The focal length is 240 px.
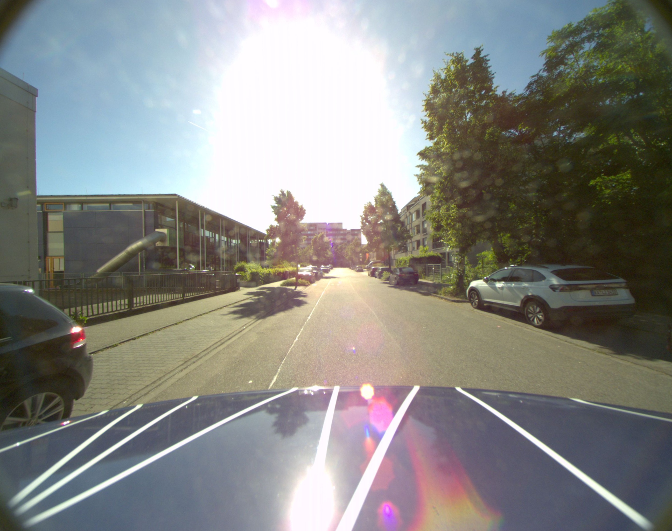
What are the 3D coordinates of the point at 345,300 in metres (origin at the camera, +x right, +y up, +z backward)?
(0.41, -1.56, -11.46)

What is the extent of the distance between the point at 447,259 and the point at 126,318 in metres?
32.5

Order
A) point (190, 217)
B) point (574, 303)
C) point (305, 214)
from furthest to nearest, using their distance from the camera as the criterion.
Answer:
point (190, 217) → point (305, 214) → point (574, 303)

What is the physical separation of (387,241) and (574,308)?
1960cm

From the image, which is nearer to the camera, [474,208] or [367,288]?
[474,208]

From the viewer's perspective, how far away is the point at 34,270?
8.83 meters

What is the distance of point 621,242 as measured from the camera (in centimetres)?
774

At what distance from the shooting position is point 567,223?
8285mm

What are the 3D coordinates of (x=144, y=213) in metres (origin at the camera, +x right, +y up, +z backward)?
(-14.95, 4.21, -18.31)

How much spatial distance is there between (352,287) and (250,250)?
20.9 m

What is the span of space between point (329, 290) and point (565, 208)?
1261cm

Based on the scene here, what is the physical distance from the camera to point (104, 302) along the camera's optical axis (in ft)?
21.6

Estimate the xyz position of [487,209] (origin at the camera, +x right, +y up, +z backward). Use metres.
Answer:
(6.03, 2.36, -9.50)

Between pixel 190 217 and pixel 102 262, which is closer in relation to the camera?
pixel 102 262

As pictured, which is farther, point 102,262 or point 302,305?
point 102,262

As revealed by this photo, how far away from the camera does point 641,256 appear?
673 centimetres

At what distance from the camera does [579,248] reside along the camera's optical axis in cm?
820

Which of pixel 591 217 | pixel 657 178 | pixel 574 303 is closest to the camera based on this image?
pixel 574 303

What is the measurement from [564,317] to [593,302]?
1.82 ft

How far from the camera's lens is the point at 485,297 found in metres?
7.59

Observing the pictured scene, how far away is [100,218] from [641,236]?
29664mm

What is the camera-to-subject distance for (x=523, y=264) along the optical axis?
12326mm

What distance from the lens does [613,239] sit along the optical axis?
8030 mm
